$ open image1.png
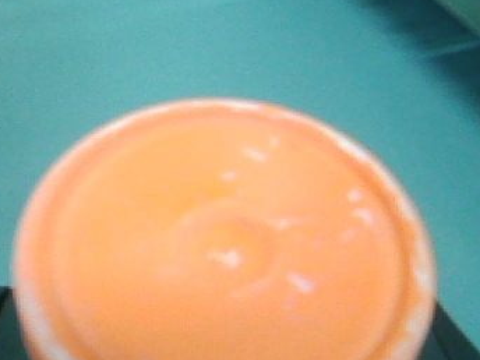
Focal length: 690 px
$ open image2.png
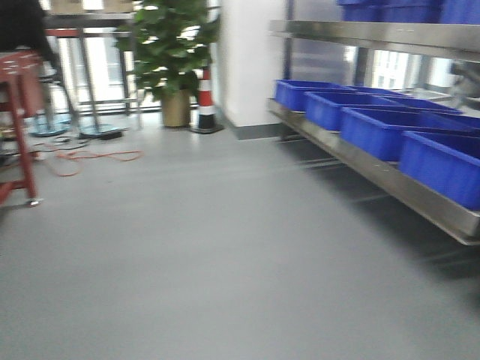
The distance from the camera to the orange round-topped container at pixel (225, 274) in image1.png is nine centimetres.
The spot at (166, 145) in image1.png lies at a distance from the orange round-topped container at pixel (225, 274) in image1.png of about two centimetres.
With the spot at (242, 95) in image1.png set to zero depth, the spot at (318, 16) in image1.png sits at thirty centimetres.
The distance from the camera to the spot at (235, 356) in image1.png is eight centimetres.
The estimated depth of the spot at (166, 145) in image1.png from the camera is ten centimetres.
